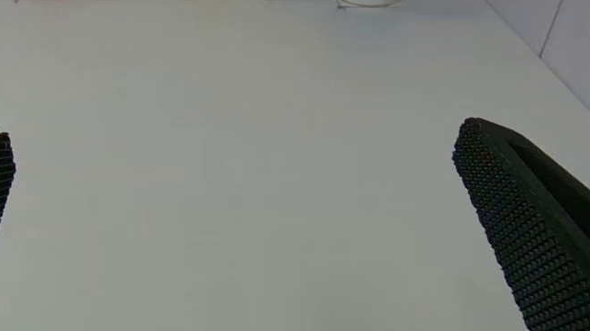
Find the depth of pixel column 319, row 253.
Its depth is about 29.6 centimetres.

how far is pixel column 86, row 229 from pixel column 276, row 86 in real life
I'd say 18.3 centimetres.

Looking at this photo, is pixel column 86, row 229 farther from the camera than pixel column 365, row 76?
Nope.

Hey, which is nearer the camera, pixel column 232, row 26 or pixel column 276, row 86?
Pixel column 276, row 86.

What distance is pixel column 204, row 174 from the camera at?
About 33.5 centimetres.

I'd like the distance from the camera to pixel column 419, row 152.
Maybe 37.2 centimetres.

